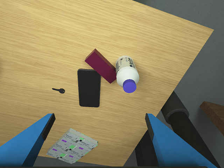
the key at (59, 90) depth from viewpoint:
457 millimetres.
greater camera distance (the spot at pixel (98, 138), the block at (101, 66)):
The spot at pixel (98, 138).
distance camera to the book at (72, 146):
605 millimetres.
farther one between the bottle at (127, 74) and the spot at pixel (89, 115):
The spot at pixel (89, 115).
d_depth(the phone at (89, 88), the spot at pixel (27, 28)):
95 millimetres.
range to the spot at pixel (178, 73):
428 millimetres.
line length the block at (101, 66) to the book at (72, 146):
432 millimetres.
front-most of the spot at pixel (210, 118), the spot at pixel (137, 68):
The spot at pixel (137, 68).
